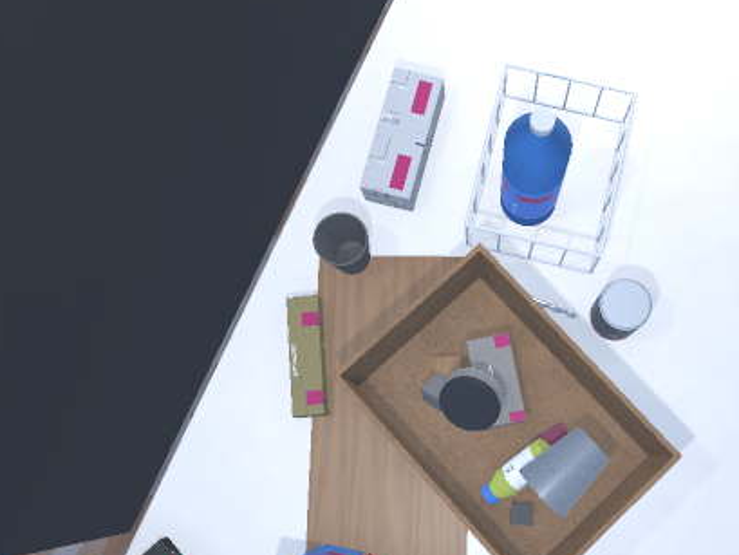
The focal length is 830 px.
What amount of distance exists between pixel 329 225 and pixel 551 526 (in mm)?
539

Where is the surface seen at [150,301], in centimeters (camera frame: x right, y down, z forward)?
(-39.9, 4.4, 161.4)

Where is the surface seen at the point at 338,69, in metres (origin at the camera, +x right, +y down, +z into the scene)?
(-0.070, -0.505, 2.055)

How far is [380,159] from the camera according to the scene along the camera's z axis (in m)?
1.244

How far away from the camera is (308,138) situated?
6.713 ft

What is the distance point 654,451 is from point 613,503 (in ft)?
0.306

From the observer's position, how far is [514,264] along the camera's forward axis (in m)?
1.251

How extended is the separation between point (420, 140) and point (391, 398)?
0.387m

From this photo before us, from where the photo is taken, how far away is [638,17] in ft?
4.297

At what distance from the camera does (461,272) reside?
3.663 feet

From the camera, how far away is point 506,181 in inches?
44.38

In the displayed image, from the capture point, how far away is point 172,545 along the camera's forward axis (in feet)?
4.015

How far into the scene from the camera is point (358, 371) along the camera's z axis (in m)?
1.149

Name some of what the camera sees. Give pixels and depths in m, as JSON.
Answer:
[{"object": "cup", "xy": [342, 243], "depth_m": 1.285}, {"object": "box", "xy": [403, 140], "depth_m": 1.246}]

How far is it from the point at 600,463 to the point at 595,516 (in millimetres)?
100
